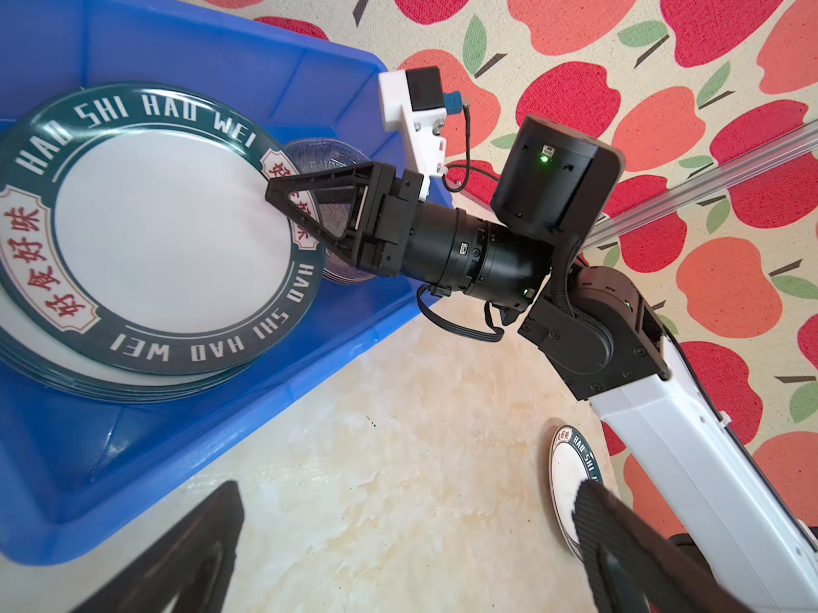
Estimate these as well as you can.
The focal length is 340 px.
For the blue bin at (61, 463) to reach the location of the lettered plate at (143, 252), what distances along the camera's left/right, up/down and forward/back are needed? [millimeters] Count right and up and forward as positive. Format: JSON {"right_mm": 27, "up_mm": 110, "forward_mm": 22}
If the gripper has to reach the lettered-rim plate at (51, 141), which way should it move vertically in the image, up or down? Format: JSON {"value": "up"}
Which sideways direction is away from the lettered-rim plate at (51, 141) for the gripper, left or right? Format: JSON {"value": "right"}
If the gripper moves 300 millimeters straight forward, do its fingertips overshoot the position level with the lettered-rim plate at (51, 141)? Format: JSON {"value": true}
